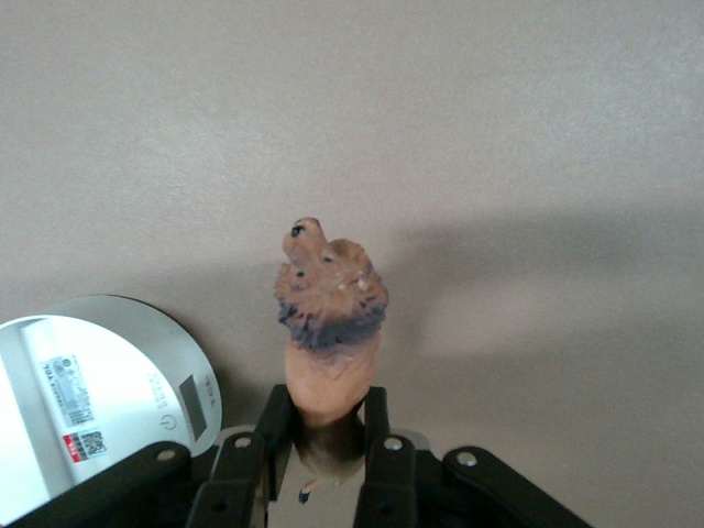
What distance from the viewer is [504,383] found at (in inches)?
8.34

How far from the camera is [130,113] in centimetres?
20.3

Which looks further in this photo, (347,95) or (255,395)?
(255,395)

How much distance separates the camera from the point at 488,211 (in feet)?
0.653

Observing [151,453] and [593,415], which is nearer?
[151,453]

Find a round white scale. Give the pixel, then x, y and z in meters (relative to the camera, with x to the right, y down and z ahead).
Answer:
[98, 386], at (-0.118, 0.054, 0.194)

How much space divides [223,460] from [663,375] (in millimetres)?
207

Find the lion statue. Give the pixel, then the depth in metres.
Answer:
[329, 325], 0.120 metres

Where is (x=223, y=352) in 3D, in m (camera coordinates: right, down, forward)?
(-0.068, 0.043, 0.220)

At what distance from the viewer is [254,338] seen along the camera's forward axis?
218 millimetres

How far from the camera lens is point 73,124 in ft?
0.676

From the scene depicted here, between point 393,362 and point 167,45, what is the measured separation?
18.6cm

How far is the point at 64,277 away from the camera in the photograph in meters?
0.220

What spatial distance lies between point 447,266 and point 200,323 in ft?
0.419

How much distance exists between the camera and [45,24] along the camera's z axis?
199mm

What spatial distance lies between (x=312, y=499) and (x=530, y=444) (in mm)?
119

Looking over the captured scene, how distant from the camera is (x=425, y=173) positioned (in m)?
0.198

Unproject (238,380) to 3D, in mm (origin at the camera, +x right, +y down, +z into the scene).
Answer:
(-61, 58, 222)

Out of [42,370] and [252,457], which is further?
[42,370]
